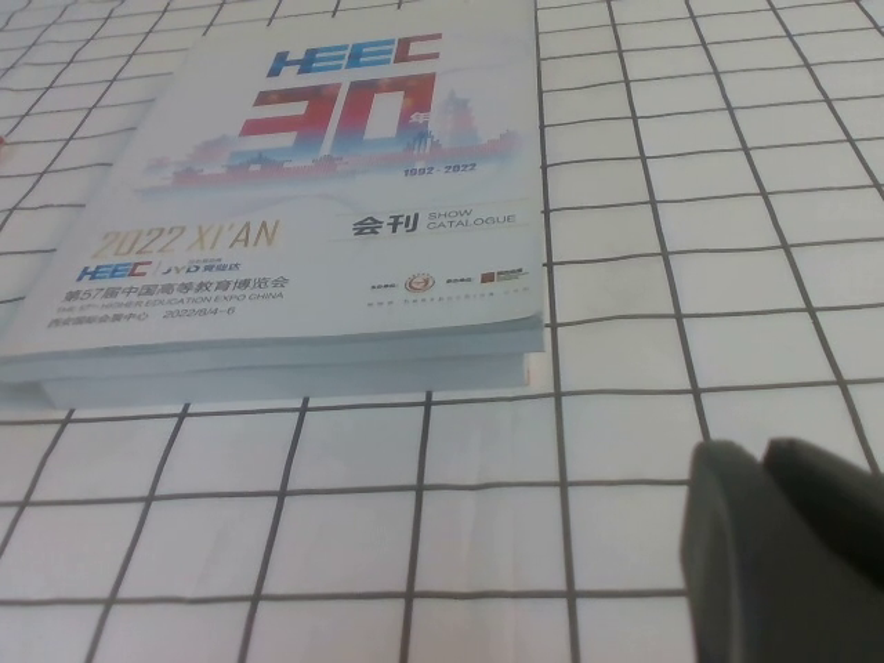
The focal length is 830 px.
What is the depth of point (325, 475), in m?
0.315
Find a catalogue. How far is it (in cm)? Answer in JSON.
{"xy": [305, 207], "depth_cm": 40.4}
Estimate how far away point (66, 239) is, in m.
0.424
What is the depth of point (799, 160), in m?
0.394
